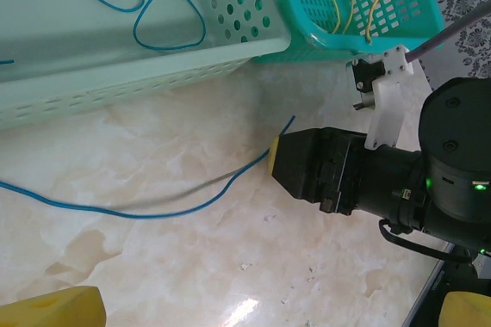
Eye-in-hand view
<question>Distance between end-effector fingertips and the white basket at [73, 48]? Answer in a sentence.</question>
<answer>Right now, the white basket at [73, 48] is 246 mm from the gripper tips.</answer>
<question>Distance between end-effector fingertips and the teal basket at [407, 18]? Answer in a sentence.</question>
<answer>Right now, the teal basket at [407, 18] is 435 mm from the gripper tips.</answer>
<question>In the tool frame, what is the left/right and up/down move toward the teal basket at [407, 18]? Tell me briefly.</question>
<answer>Shift 166 mm right and 72 mm up.</answer>
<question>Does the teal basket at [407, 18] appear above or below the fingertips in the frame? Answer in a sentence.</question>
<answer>The teal basket at [407, 18] appears above the fingertips in the frame.</answer>
